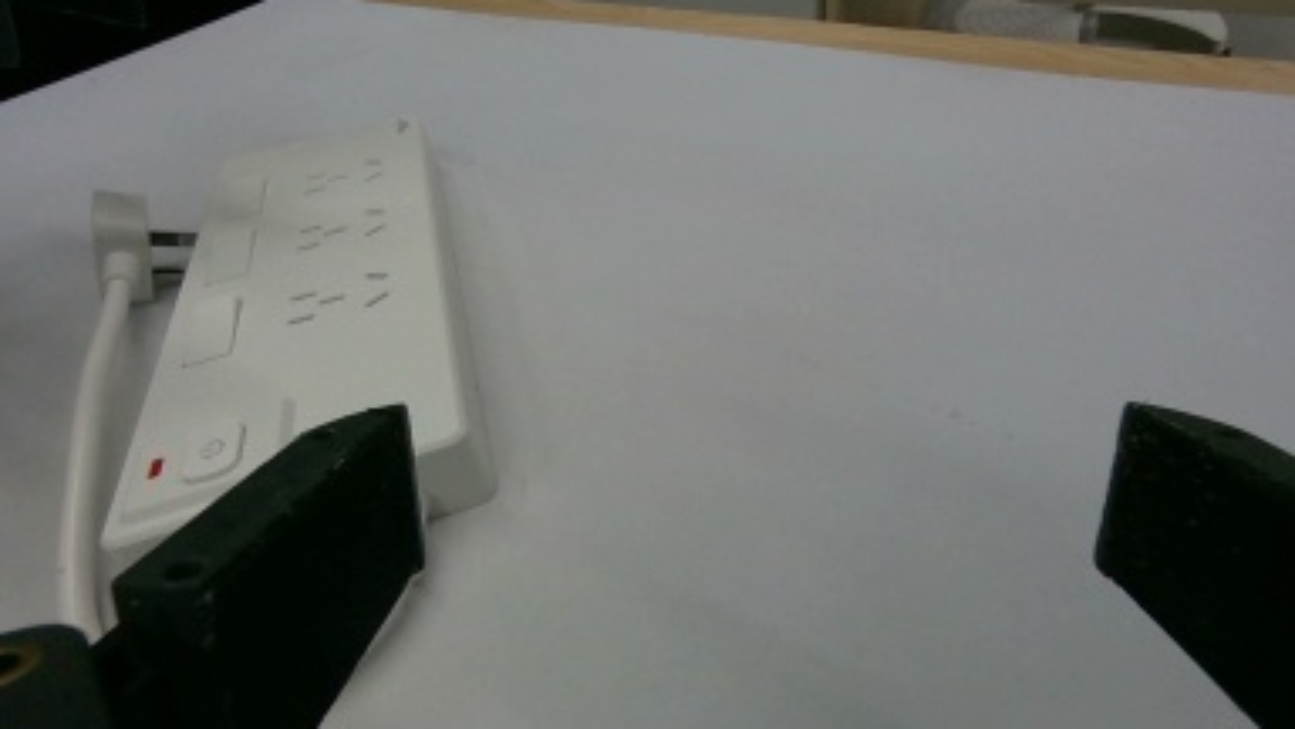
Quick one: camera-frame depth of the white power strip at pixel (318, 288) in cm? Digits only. 23.1
